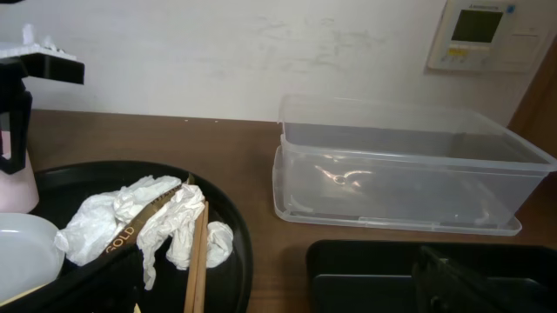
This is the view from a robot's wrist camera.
the round black tray @ (70,183) offset from gripper (L/R): Left: 11 inches
the chopstick @ (197,295) offset from gripper (L/R): Left: 3 inches
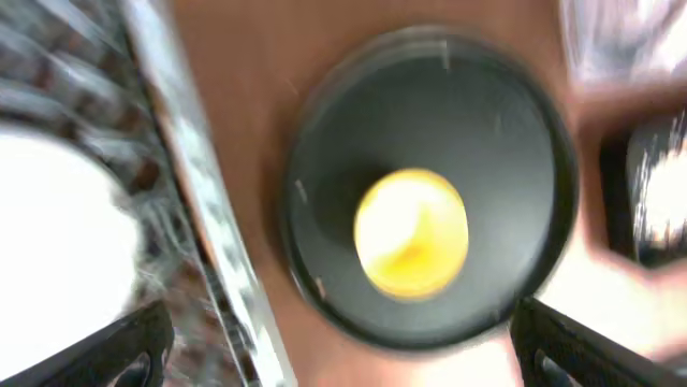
the yellow bowl @ (411,218) offset from gripper (L/R): Right: 3 inches
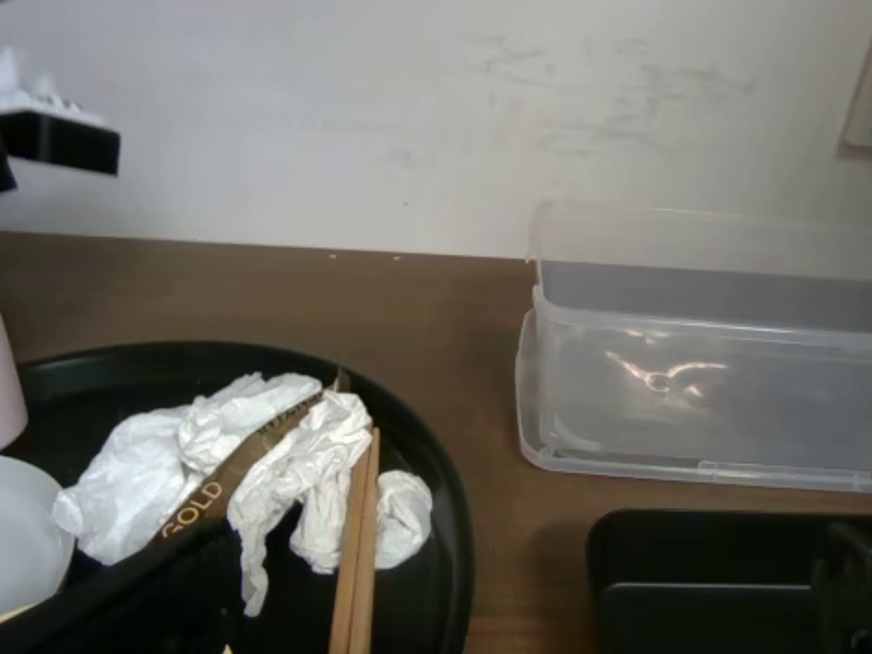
the plate @ (4,553) offset from gripper (L/R): Left: 9 inches
